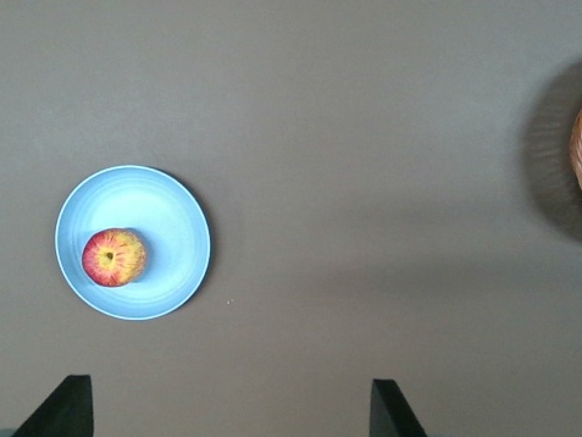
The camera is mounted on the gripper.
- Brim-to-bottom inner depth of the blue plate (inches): 0.7 in
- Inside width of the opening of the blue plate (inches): 7.3 in
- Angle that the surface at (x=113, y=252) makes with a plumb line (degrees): 82 degrees
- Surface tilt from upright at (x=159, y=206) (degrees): 86 degrees
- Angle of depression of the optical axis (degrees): 83 degrees
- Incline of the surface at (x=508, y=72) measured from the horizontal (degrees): 0 degrees
